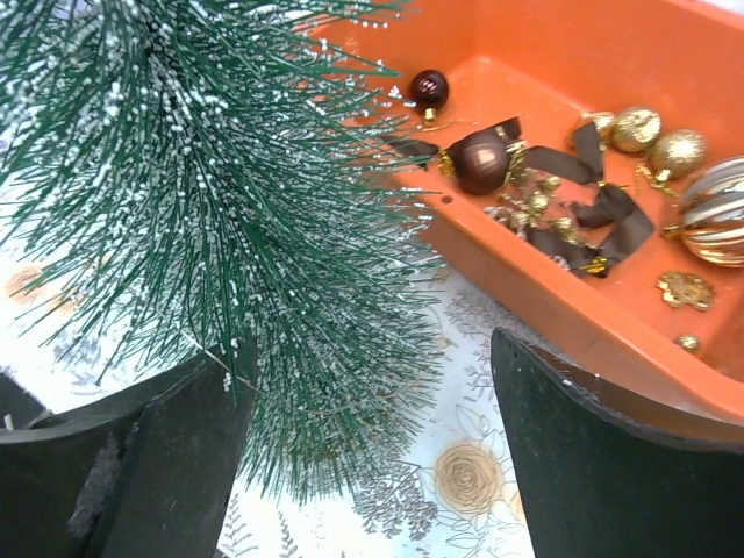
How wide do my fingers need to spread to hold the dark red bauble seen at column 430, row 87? about 3.3 cm
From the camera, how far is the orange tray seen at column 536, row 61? about 43.1 cm
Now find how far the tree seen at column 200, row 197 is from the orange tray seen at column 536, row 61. about 41.7 cm
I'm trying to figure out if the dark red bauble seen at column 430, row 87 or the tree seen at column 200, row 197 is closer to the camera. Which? the tree
